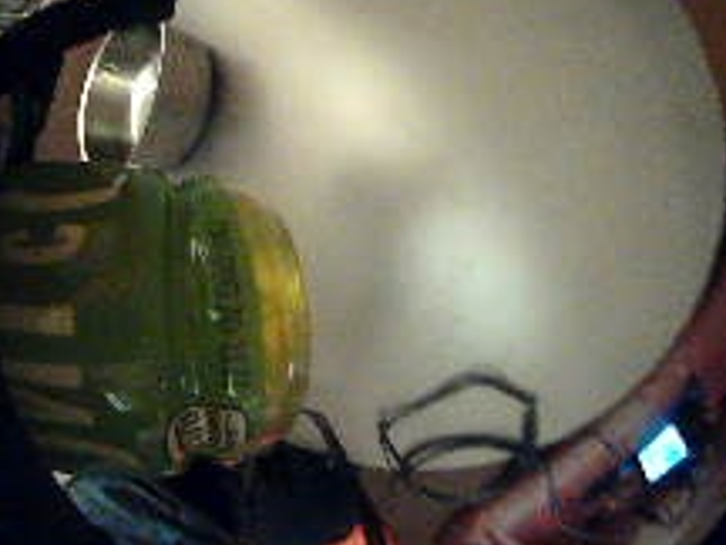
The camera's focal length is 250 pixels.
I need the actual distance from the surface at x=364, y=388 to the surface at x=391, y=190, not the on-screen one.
Straight line: 21cm.
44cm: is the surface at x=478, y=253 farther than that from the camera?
no
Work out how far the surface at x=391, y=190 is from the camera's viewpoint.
It's 20cm away.
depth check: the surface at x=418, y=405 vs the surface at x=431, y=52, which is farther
Looks like the surface at x=418, y=405.
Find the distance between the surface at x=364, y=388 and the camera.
It's roughly 27cm from the lens.
